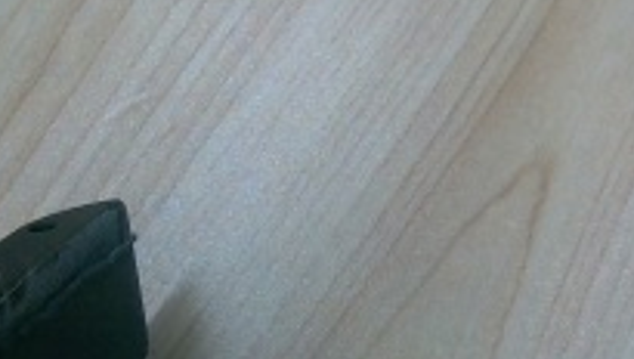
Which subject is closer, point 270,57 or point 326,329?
point 326,329

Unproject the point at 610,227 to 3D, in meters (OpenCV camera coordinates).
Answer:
(0.046, 0.007, 0.099)

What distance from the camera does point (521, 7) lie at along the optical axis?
0.120 metres

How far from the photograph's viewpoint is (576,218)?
3.95 inches

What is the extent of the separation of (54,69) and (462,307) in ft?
0.265

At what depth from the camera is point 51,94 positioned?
122mm

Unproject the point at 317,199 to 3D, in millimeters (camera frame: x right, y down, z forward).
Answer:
(0, 3, 107)

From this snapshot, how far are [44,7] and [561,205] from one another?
9.7cm

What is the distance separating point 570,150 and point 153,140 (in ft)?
0.224

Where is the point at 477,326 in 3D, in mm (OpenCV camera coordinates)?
(24, 21, 95)

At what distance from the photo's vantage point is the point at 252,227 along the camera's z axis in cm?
10.6

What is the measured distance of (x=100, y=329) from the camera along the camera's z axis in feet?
0.262

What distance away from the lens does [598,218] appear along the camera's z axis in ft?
0.328

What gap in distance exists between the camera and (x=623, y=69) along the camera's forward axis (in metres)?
0.112

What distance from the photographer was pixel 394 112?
0.113 meters

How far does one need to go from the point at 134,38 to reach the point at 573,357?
0.300ft

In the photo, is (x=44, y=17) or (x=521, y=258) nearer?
(x=521, y=258)

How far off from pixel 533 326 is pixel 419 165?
1.24 inches

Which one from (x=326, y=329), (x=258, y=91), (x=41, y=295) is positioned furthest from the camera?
(x=258, y=91)

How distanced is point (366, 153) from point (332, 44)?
22 millimetres

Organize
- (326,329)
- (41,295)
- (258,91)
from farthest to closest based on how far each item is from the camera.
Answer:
(258,91)
(326,329)
(41,295)

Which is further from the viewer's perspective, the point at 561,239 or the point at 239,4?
the point at 239,4

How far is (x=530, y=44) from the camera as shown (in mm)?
116
